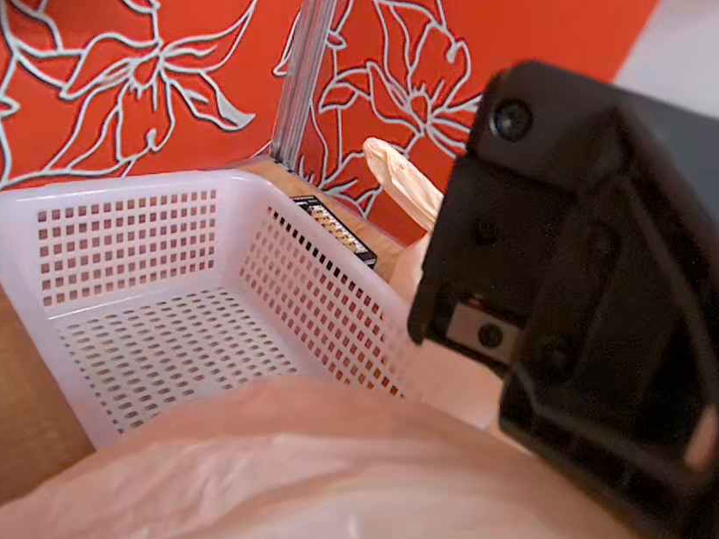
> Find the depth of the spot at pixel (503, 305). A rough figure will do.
Close to 132 mm.
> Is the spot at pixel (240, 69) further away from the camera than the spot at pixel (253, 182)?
Yes.
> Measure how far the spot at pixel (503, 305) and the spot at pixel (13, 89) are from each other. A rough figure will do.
Around 592 mm, point to point.
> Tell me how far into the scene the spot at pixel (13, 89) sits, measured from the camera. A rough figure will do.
Estimated at 566 mm.
